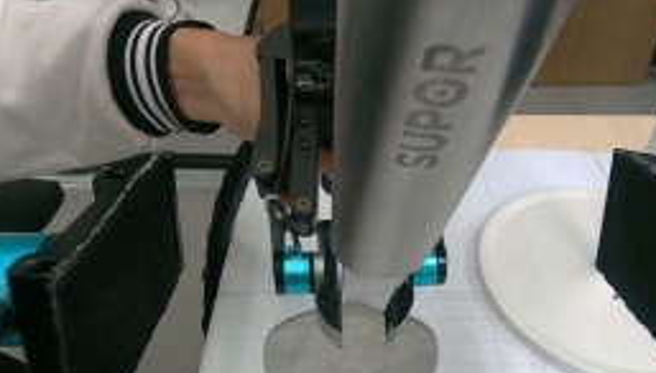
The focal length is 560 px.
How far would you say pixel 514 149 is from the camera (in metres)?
0.62

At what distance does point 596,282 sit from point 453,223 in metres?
0.13

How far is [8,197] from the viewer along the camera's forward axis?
1.699 feet

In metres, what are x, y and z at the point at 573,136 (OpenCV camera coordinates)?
(0.288, -0.059, 0.645)

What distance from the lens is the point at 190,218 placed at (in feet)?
4.65

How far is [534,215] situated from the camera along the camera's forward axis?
1.669 feet

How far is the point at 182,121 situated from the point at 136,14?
66 millimetres

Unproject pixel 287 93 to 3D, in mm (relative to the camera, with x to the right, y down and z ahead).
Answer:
(-16, -37, 221)

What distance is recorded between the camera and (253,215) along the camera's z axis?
528mm

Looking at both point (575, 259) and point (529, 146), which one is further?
point (529, 146)

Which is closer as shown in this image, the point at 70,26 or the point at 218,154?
the point at 70,26

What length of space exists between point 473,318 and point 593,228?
0.15m

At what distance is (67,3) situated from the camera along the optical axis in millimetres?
316

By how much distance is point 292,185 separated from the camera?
0.21 metres

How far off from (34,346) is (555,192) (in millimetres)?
530

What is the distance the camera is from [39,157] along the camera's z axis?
354 mm

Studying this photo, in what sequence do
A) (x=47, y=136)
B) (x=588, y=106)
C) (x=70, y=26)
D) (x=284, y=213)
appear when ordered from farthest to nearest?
(x=588, y=106), (x=47, y=136), (x=70, y=26), (x=284, y=213)

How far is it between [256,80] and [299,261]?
0.09 metres

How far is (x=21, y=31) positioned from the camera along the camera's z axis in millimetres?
320

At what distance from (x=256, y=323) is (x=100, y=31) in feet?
0.80

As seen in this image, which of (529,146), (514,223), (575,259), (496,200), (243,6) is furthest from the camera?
(243,6)

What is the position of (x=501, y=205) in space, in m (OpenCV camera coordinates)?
(0.167, 0.018, 0.533)

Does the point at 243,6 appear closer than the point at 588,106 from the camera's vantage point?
No
